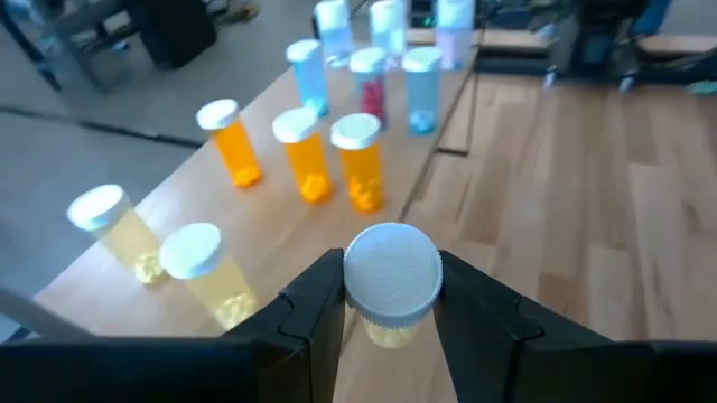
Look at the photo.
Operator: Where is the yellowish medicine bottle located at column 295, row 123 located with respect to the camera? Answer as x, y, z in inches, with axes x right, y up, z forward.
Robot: -1.6, 1.9, 8.7
